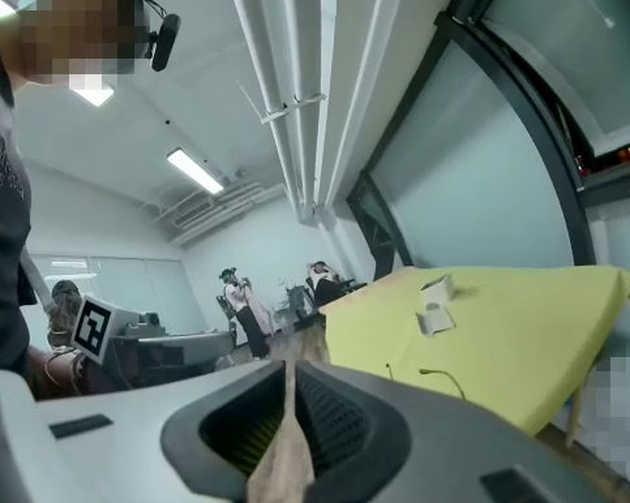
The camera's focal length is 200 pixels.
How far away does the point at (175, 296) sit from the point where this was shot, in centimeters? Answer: 293.4 centimeters
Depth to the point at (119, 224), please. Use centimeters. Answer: 219.2 centimeters
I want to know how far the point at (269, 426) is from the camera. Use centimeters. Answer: 8.0 centimeters
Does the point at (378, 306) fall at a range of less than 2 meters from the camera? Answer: Yes
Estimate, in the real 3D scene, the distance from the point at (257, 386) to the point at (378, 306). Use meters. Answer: 1.001 meters
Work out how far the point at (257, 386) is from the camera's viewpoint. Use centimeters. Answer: 7.6 centimeters
